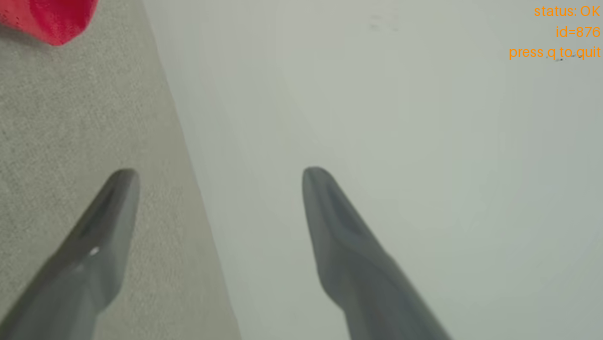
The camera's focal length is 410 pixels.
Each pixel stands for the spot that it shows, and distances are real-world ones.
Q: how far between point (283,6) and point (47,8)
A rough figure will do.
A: 41 centimeters
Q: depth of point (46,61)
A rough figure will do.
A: 19 centimeters
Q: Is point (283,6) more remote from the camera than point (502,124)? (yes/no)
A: No
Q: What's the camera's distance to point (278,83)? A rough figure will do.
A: 60 centimeters
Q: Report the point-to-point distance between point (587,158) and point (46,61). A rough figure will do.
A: 74 centimeters
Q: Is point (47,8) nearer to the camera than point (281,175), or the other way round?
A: Point (47,8)
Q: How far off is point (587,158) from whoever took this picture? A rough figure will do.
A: 68 centimeters
